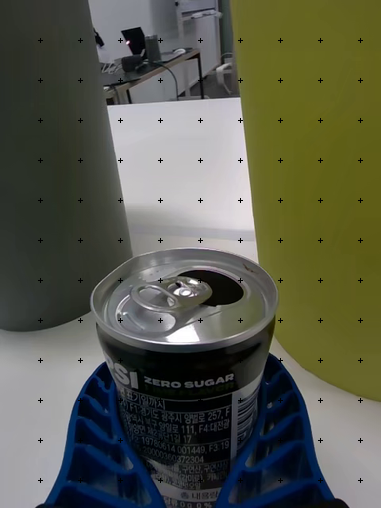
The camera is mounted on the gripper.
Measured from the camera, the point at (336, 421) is 17.7cm away.
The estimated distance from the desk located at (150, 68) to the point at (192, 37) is 249.9cm.
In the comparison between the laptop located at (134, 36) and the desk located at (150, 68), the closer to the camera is the desk.
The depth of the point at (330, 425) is 17.5cm.
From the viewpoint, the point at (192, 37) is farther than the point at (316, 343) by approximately 359.6cm.
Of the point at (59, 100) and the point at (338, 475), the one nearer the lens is the point at (338, 475).
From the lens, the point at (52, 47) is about 17.1cm away.
